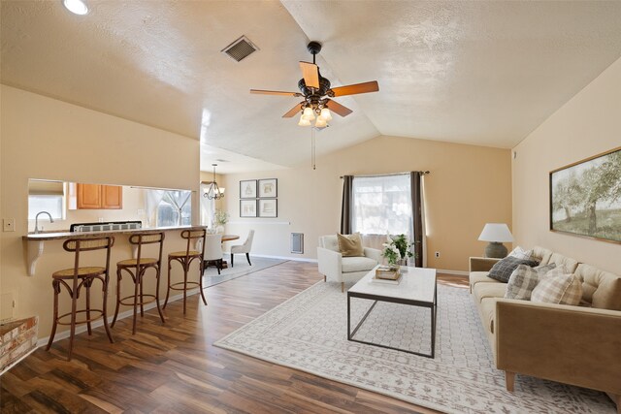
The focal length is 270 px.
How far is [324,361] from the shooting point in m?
2.30

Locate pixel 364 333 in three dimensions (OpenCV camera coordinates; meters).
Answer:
(0.57, 1.33, 2.82)

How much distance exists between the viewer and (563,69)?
2240 mm

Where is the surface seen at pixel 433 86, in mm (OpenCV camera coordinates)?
(1396, -1369, 3035)

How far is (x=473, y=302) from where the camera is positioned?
360 centimetres

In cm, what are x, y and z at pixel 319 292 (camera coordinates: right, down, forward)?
(15, 135, 421)

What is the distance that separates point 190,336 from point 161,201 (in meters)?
2.02

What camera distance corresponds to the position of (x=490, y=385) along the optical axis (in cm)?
196

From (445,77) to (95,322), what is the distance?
465 cm

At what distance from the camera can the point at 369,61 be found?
2.76 meters

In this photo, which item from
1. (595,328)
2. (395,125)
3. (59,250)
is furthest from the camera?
(395,125)

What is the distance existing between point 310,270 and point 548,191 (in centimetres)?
417

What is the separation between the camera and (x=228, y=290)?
434cm

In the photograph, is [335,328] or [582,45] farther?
[335,328]

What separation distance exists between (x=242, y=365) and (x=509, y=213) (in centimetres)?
518

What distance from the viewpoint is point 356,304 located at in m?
3.60

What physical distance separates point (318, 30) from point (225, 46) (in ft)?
2.76

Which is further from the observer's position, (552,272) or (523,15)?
(552,272)

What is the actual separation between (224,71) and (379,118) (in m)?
2.89

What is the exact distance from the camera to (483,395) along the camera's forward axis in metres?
1.87

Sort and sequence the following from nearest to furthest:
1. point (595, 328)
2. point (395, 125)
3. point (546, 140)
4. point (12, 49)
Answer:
1. point (595, 328)
2. point (12, 49)
3. point (546, 140)
4. point (395, 125)

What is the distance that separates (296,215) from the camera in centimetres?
699
